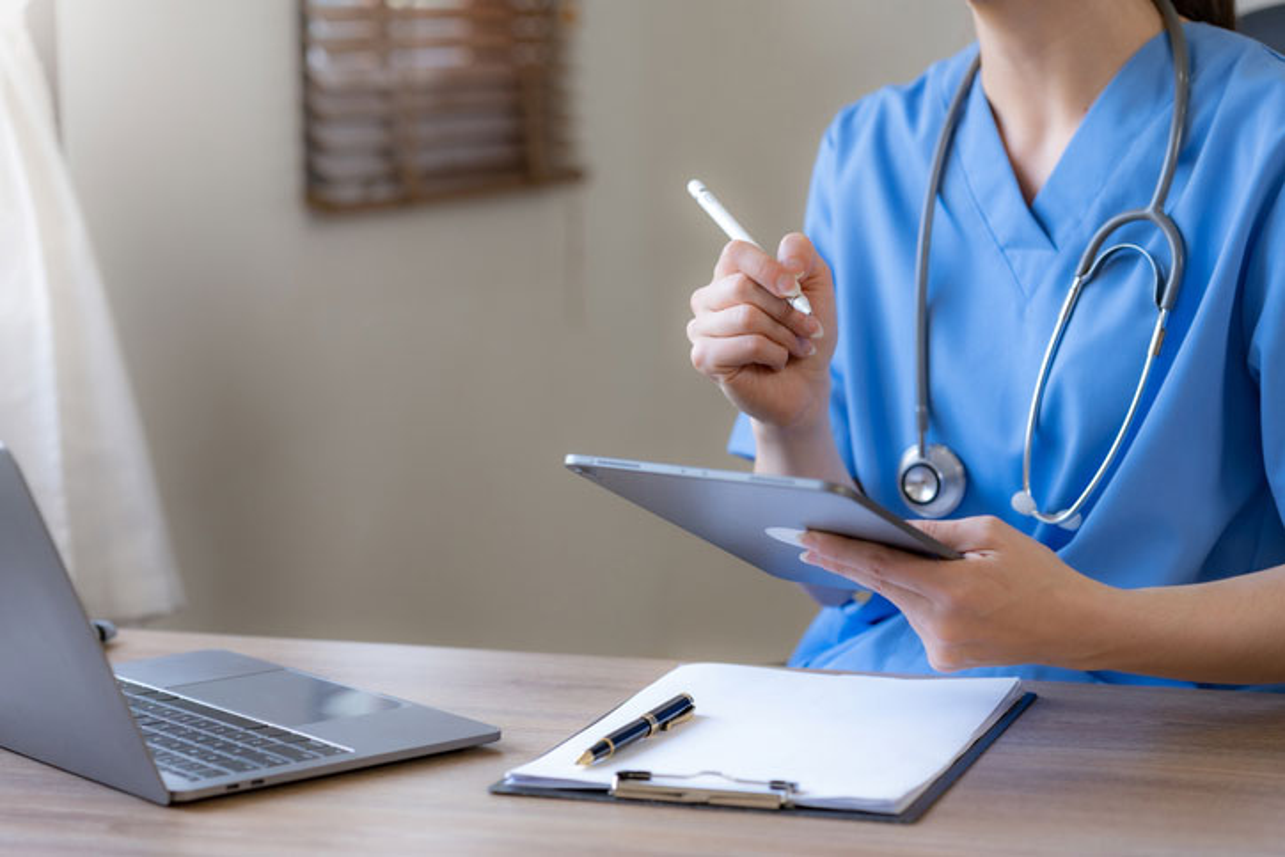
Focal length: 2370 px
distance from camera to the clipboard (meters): 1.3
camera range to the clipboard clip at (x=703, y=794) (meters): 1.3
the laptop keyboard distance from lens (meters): 1.4
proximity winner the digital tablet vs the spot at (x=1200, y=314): digital tablet
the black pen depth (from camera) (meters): 1.4
